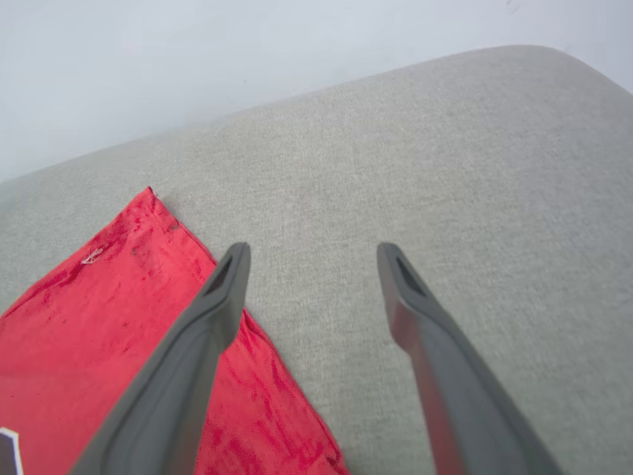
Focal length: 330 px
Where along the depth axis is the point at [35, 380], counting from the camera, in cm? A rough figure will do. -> Roughly 20cm
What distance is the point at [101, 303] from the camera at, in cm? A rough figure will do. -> Roughly 24cm
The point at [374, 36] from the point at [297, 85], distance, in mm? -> Roughly 149mm
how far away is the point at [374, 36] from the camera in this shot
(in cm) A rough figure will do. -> Roughly 52cm
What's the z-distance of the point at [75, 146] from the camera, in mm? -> Roughly 646mm
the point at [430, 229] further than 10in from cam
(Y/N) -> N
